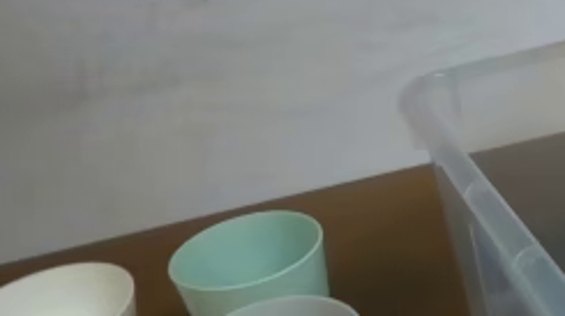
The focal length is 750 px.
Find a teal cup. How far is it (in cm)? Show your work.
Location: (250, 259)
Opposite edges: (177, 284), (321, 244)
Apparent span = √((321 − 177)² + (284 − 244)²) = 149 px
Real span ≈ 7.5 cm
Distance from the camera = focal length × real span / apparent span = 750 × 7.5 / 149 = 37.8 cm
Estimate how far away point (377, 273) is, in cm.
49.0
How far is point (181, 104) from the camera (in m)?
0.59
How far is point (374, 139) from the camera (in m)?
0.62
